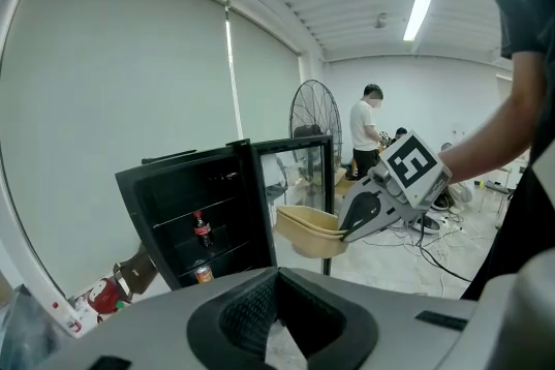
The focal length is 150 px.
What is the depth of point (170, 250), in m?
0.521
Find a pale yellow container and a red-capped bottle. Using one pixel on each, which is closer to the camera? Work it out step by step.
Pale yellow container: at (312, 244), depth ≈ 26.0 cm
Red-capped bottle: at (203, 229), depth ≈ 58.5 cm
Comparison: 26.0 < 58.5
Closer: pale yellow container
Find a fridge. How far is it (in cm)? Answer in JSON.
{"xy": [237, 183], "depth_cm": 55.1}
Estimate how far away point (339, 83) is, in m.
3.213
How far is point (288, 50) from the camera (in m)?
2.306
